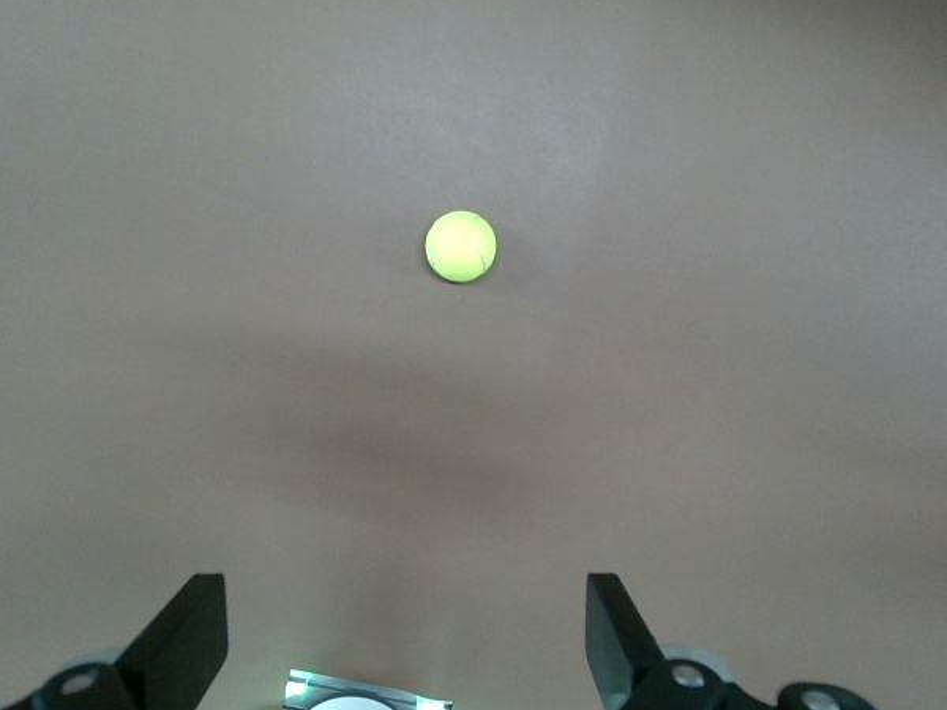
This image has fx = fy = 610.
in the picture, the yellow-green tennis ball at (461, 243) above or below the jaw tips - above
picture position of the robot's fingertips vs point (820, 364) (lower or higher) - lower
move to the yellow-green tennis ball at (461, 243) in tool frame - right: 23 mm; up: 126 mm; forward: 404 mm
